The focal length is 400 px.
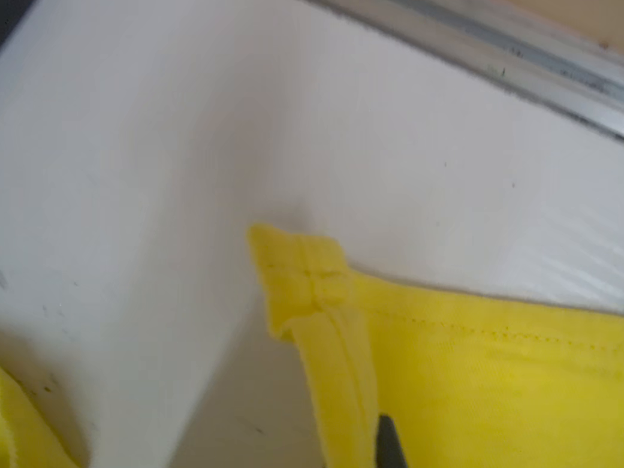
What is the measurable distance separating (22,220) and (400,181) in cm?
17.4

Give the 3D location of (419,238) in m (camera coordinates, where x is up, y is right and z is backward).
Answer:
(-0.002, 0.046, -0.162)

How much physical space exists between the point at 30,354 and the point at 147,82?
0.124 m

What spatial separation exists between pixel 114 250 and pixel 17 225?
0.050 m

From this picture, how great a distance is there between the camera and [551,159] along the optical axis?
153 millimetres

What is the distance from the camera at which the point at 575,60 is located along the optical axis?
20.2 cm

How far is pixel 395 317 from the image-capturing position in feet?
0.507

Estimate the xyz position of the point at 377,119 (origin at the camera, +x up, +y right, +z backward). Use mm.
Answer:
(47, 30, -171)

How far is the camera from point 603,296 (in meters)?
0.144

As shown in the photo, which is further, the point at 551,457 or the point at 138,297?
the point at 138,297

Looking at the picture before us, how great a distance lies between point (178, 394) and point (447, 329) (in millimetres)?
113

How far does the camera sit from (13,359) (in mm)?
198

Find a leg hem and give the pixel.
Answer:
[309, 285]

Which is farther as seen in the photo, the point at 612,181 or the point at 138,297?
the point at 138,297

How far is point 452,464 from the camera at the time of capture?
14.3 cm

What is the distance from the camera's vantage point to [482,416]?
144 mm

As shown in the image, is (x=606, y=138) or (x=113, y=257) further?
(x=113, y=257)

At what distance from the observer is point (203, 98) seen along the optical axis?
191 millimetres
